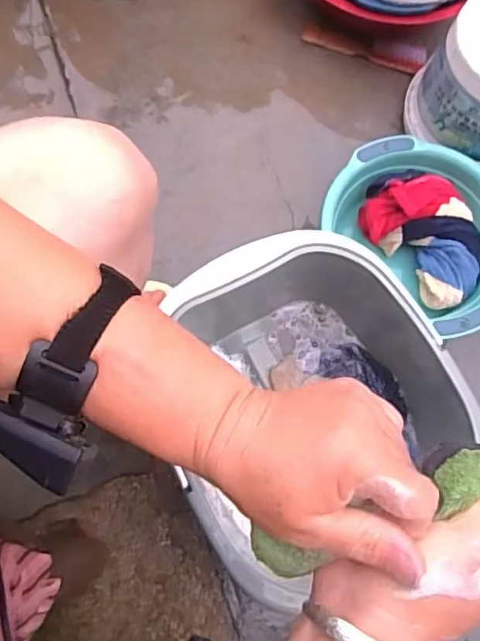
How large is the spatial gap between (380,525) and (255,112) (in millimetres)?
792

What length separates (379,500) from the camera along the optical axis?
0.908 feet

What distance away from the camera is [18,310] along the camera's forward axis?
29.7 centimetres

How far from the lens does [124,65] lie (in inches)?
37.50

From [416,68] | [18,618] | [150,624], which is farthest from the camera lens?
[416,68]

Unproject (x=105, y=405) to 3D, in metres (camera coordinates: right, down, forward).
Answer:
(-0.069, 0.043, 0.308)

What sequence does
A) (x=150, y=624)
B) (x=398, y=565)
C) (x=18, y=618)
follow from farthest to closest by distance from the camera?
1. (x=150, y=624)
2. (x=18, y=618)
3. (x=398, y=565)

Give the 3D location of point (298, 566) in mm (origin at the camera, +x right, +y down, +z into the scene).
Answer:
(31, 131, 323)

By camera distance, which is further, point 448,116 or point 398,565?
point 448,116

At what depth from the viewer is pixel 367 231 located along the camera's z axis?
83.2 centimetres

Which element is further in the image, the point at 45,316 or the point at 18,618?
the point at 18,618

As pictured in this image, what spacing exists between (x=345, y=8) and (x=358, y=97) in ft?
0.445

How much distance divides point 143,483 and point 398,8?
30.22 inches

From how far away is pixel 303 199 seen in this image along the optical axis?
965 mm

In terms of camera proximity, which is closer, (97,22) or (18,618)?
(18,618)

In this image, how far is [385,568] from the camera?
11.04 inches

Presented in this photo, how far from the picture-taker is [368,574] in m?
0.295

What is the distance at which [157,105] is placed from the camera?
93.8 centimetres

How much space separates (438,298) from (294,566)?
0.565 m

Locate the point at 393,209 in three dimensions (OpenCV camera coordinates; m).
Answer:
(0.212, -0.154, 0.803)

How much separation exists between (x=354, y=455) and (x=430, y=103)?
0.707 meters

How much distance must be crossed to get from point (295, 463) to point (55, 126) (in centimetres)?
26.4

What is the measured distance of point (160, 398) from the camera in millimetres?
304
